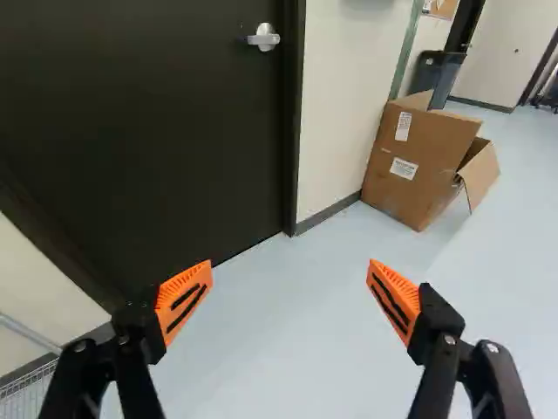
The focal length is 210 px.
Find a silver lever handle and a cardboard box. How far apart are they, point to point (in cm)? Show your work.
Silver lever handle: at (266, 38), depth ≈ 65.5 cm
Cardboard box: at (429, 153), depth ≈ 109.9 cm
Offset across the image ≈ 85.4 cm
Depth offset = 109.9 - 65.5 = 44.4 cm
Total distance = √(offset across the image² + depth offset²) = √(85.4² + 44.4²) = 96.3 cm
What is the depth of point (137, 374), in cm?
8.8
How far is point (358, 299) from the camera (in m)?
0.965
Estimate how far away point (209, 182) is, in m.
0.855
